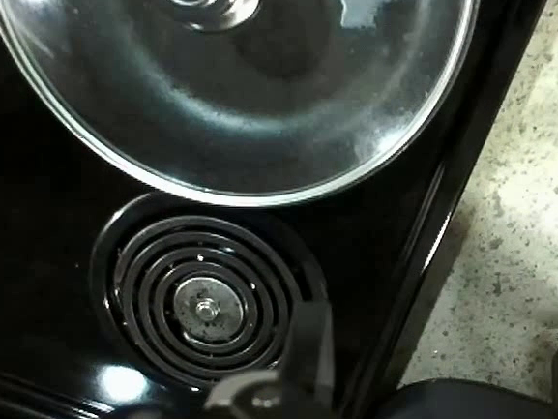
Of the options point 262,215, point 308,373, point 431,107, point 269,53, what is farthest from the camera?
point 262,215

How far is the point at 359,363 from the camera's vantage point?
0.540 metres

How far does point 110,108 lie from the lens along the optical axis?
1.593 feet

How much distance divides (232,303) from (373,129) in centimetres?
18.7

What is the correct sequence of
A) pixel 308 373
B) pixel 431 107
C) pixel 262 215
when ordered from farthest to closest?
pixel 262 215 → pixel 431 107 → pixel 308 373

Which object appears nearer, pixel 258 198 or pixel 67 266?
pixel 258 198

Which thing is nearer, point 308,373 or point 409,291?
point 308,373

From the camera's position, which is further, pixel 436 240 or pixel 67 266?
pixel 67 266

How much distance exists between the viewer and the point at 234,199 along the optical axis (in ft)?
1.568

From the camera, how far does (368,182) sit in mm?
488

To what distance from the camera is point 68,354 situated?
608mm

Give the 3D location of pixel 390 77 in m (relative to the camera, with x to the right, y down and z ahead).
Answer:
(0.067, -0.079, 0.427)

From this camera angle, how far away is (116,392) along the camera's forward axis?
610mm

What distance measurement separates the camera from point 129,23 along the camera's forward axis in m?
0.470

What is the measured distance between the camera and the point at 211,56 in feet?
1.552

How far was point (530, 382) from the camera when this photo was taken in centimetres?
58.5

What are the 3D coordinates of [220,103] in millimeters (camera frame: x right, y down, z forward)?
(-36, -69, 484)

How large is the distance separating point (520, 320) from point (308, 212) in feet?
0.715

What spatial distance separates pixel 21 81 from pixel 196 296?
19.0 cm

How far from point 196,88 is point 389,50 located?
0.133 meters

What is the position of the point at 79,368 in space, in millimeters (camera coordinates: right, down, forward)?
(-161, 132, 610)

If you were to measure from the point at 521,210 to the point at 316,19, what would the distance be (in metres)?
0.230

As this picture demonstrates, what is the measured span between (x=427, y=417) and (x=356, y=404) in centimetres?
5.8
